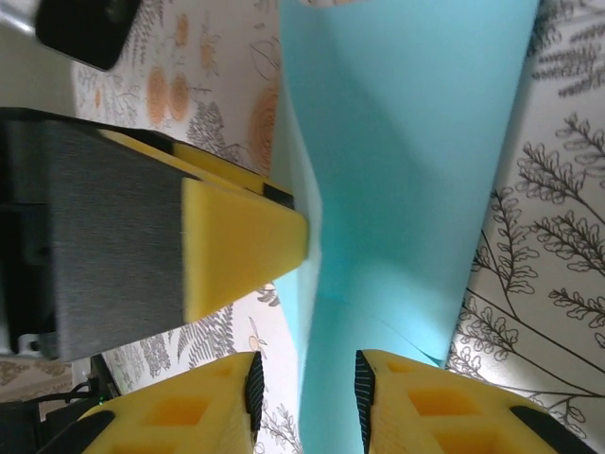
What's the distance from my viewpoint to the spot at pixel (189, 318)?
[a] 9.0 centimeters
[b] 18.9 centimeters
a

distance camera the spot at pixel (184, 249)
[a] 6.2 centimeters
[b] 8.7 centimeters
b

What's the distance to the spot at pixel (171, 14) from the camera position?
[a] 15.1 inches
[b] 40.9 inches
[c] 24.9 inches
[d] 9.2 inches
d

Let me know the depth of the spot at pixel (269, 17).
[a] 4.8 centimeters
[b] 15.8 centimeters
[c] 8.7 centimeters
b

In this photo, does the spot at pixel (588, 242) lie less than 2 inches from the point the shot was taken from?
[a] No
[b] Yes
a

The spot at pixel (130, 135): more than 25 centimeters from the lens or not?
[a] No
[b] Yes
a

